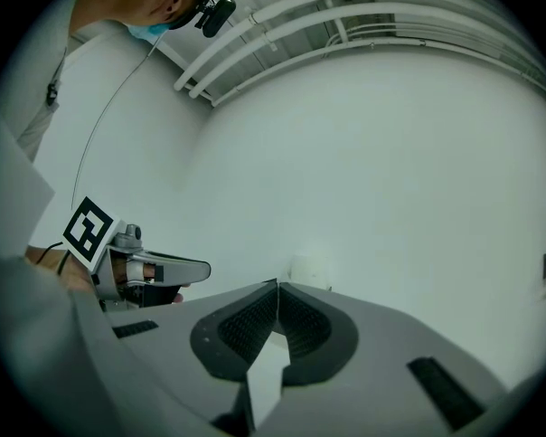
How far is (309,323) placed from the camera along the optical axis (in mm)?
70

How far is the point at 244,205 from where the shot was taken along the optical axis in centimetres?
58.0

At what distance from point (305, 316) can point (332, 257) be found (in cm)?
32.0

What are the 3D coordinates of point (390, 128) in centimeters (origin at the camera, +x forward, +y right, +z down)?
(33.4, 40.8, -31.7)

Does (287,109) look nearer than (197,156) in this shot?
Yes

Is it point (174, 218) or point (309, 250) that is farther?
point (174, 218)

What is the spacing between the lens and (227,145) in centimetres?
80.5

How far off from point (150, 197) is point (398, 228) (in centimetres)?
138.5

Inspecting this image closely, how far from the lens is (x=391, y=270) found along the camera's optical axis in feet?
0.878

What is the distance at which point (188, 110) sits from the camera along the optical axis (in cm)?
104.6

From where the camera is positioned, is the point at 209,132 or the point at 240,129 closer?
the point at 240,129

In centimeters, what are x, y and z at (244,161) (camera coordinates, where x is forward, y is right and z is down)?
(66.1, -14.6, -29.1)

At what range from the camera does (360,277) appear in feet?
0.999

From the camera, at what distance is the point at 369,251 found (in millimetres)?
309

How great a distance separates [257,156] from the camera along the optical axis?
0.623 m

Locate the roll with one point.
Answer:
[309,270]

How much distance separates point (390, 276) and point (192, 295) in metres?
0.860

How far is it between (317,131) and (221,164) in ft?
1.887
